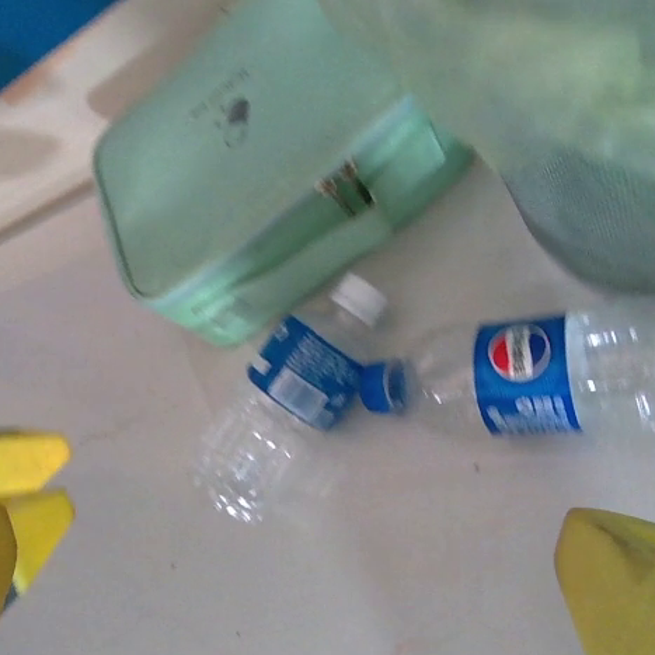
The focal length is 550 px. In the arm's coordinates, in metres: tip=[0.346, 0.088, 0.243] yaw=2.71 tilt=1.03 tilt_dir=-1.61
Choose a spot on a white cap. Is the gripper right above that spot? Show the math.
White cap: at (354, 295)
Going straight down, the gripper lands at: (534, 578)
Error right in the image ≈ -0.069 m
Error up in the image ≈ 0.159 m
Image right, in the arm's axes = (cos(yaw), sin(yaw)) = (cos(2.71), sin(2.71)) = (-0.908, 0.418)
Image up, in the arm's axes = (-sin(yaw), cos(yaw)) = (-0.418, -0.908)
Move = error right × image right + error up × image up = -0.069 × (-0.908, 0.418) + 0.159 × (-0.418, -0.908) = (-0.004, -0.173) m
New position = tip + move = (0.346, 0.088) + (-0.004, -0.173) = (0.342, -0.085) m
Distance to move = √((-0.004)² + (-0.173)²) = 0.173 m
Lined up (within 0.02 m)? 0.173 ≥ 0.02, so no
